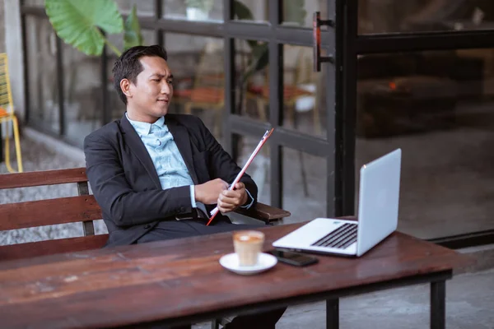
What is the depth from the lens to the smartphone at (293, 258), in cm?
310.6
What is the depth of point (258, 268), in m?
3.00
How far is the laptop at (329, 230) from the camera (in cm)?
322.3
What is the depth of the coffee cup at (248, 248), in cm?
294.2
